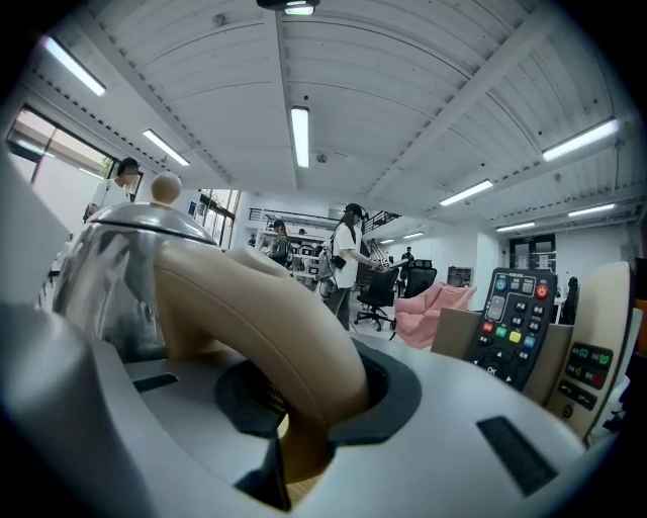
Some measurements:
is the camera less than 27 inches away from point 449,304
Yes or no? no
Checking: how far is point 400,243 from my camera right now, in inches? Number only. 188.6
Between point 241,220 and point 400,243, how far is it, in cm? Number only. 559.0
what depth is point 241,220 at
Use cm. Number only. 496.7
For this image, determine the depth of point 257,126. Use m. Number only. 1.870
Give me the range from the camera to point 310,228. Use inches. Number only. 137.5
